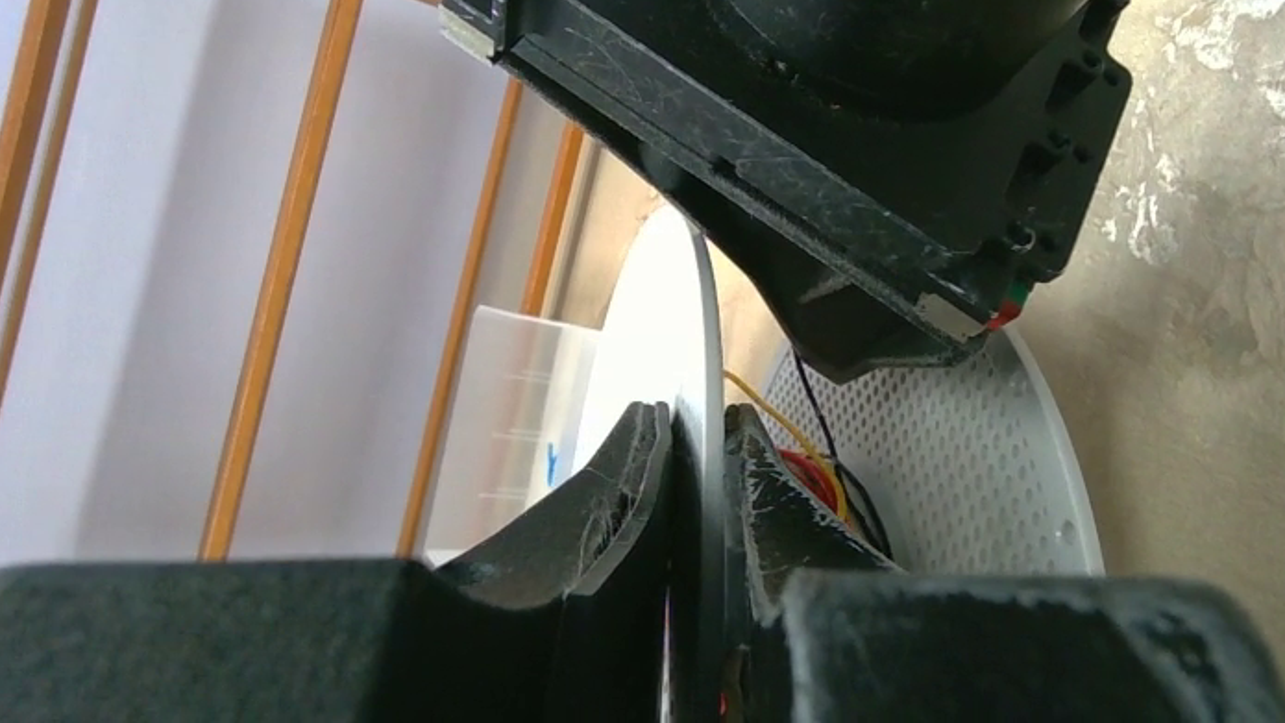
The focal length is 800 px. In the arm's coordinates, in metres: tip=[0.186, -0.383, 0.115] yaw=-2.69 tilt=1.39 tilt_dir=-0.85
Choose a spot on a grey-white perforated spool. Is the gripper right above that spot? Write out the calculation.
Grey-white perforated spool: pixel (953, 441)
Going straight down, the gripper lands at: (957, 464)
Error right in the image ≈ -0.001 m
Error up in the image ≈ 0.006 m
Image right, in the arm's axes = (cos(yaw), sin(yaw)) = (cos(-2.69), sin(-2.69)) = (-0.900, -0.436)
Image up, in the arm's axes = (-sin(yaw), cos(yaw)) = (0.436, -0.900)
Move = error right * image right + error up * image up = -0.001 * (-0.900, -0.436) + 0.006 * (0.436, -0.900) = (0.004, -0.005) m
Target = tip + move = (0.186, -0.383) + (0.004, -0.005) = (0.190, -0.388) m
Distance to move = sqrt(0.004^2 + (-0.005)^2) = 0.006 m
Lined up (within 0.02 m)? 0.006 < 0.02, so yes
